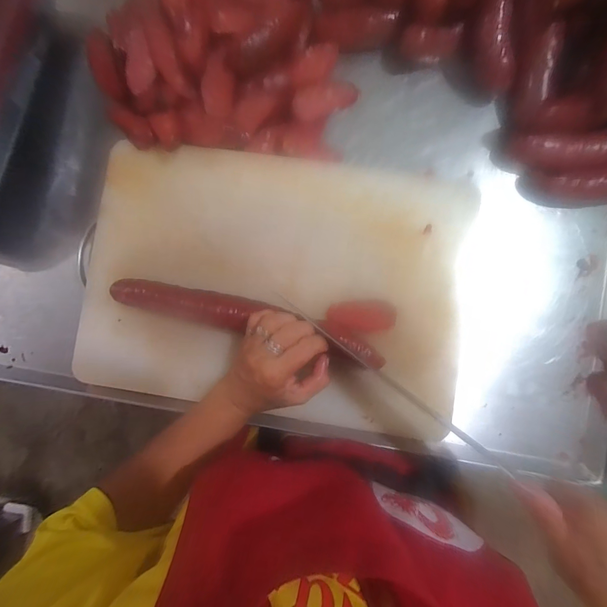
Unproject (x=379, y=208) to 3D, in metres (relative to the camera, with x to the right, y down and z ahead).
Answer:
(0.087, -0.109, 0.385)

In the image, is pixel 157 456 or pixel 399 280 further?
pixel 399 280

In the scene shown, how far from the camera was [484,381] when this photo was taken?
441 mm

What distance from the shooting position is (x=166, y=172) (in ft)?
1.302

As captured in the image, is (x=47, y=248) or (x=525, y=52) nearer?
(x=525, y=52)

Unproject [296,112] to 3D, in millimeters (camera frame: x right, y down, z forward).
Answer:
(-8, -227, 398)

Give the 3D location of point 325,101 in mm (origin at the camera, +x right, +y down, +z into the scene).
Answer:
(27, -243, 404)

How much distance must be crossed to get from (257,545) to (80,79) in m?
0.567

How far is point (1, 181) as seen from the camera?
0.406 meters

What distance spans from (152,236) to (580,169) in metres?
0.479

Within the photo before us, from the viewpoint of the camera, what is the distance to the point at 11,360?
0.434m

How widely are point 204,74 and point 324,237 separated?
22.3 cm

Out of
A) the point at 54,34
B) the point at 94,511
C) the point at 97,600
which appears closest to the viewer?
the point at 97,600

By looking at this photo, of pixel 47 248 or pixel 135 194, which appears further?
pixel 47 248

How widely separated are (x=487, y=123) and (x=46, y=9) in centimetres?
54.3

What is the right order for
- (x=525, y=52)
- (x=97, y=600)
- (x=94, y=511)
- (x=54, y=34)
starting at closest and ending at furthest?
(x=97, y=600)
(x=94, y=511)
(x=525, y=52)
(x=54, y=34)

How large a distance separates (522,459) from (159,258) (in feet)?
1.646

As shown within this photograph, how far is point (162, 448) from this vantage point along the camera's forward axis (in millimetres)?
336

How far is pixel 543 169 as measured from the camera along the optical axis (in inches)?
14.61

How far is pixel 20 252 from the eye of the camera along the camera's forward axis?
17.04 inches

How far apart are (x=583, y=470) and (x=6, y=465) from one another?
1.785 m

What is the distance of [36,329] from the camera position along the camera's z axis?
0.440 metres

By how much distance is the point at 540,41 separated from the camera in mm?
349
